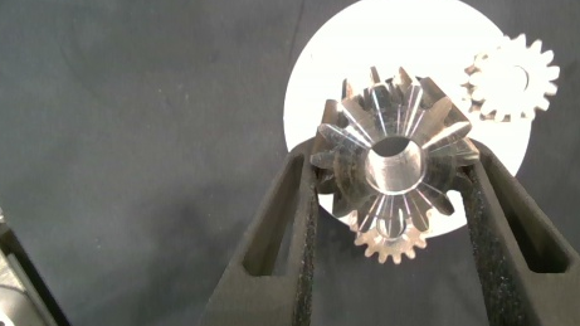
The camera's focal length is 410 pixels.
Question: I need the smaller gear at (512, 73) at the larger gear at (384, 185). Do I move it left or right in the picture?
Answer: left

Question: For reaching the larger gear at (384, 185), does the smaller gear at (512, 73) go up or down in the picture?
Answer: down

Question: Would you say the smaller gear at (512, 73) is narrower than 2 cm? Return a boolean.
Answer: false

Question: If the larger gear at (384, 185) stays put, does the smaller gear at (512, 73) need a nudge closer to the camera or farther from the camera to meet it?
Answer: closer

